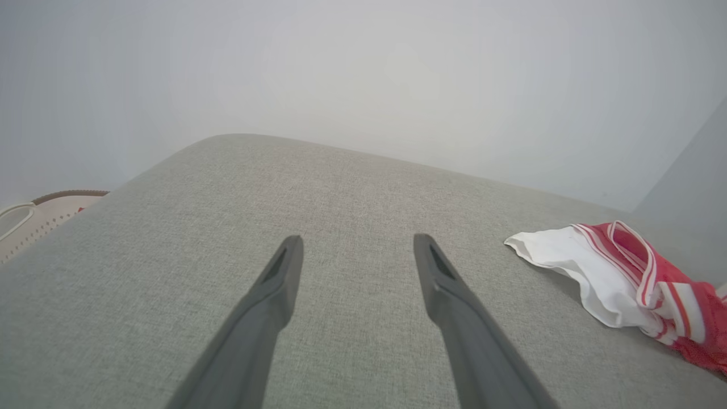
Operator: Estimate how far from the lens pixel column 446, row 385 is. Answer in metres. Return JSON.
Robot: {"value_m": 0.183}
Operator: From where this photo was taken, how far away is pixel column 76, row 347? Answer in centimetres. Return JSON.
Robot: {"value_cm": 17.0}
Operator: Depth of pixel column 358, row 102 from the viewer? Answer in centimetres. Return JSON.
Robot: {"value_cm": 62.7}
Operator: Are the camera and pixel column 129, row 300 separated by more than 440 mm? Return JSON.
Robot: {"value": false}
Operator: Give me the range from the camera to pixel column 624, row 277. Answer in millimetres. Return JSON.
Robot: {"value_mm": 280}
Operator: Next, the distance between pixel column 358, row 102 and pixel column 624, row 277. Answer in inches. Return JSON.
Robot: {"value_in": 21.7}
